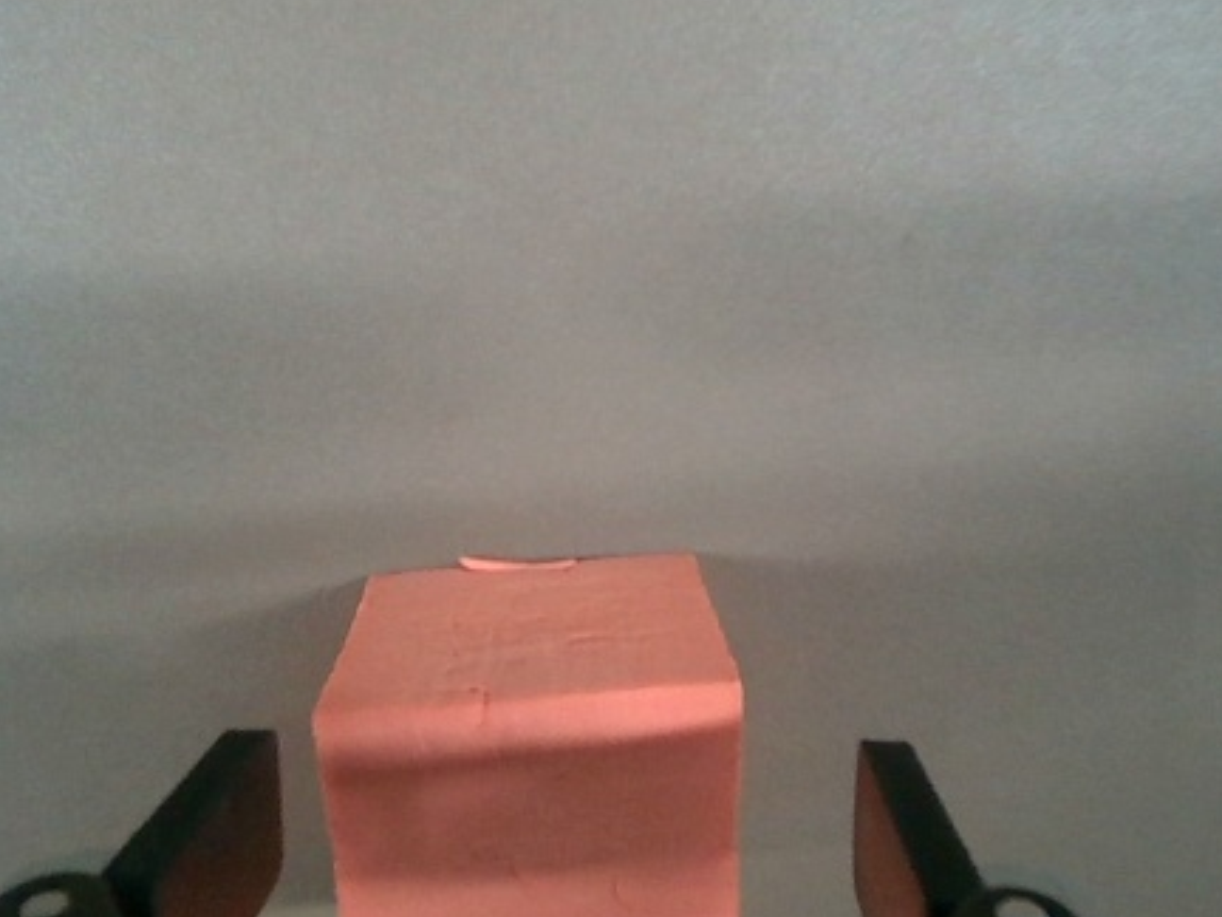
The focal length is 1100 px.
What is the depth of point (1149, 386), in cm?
21.2
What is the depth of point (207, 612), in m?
0.205
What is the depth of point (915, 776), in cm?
14.0
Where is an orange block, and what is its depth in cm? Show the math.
Location: (536, 793)
Edges: (325, 820), (740, 792)
Apparent span = sqrt((740 - 325)**2 + (820 - 792)**2) = 416 px
Real span ~ 5.8 cm
Distance = focal length * real span / apparent span = 1100 * 5.8 / 416 = 15.3 cm
